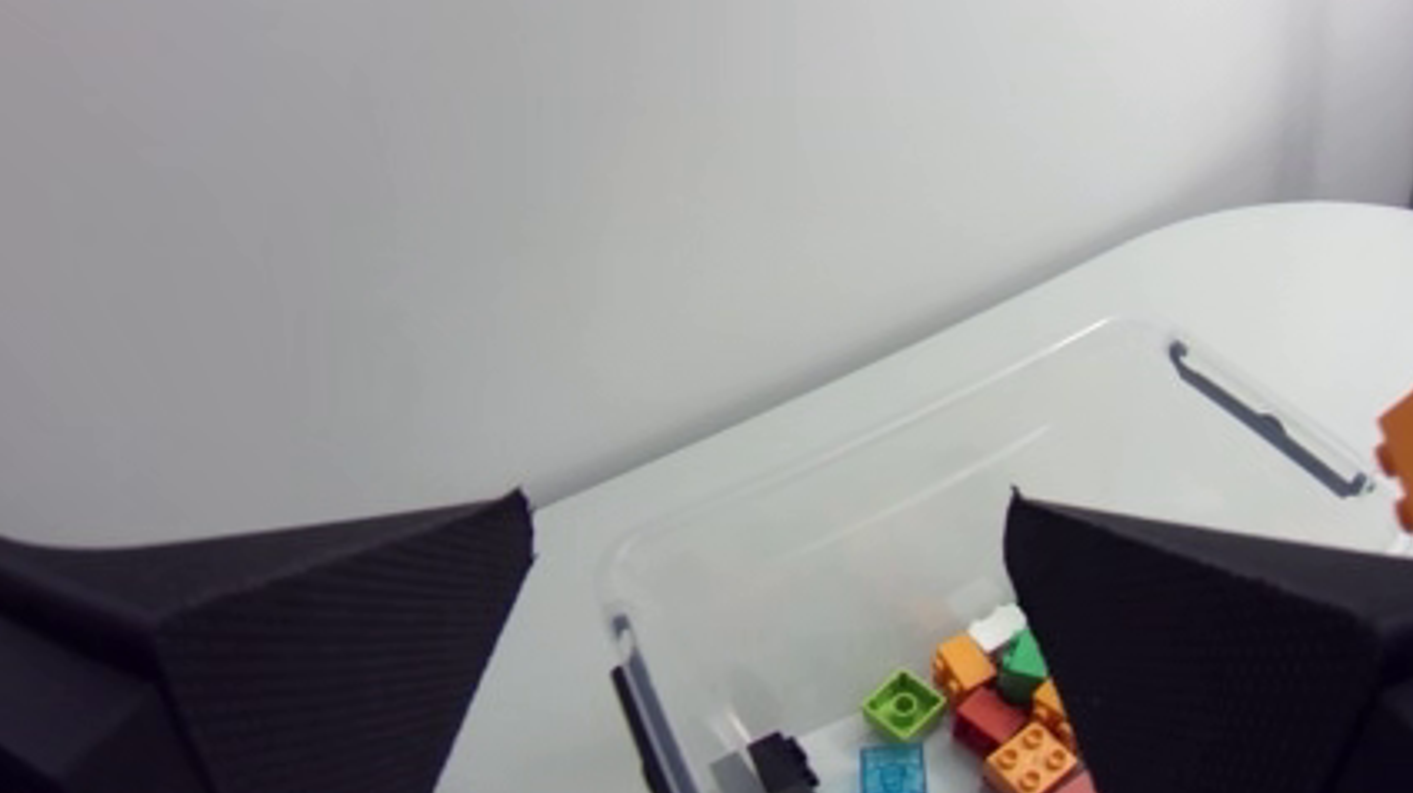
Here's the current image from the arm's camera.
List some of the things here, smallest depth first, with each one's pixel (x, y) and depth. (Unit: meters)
- red toy brick: [984, 721], 0.320 m
- lime green toy brick: [1021, 664], 0.320 m
- lime green toy brick: [904, 708], 0.351 m
- white toy brick: [998, 628], 0.366 m

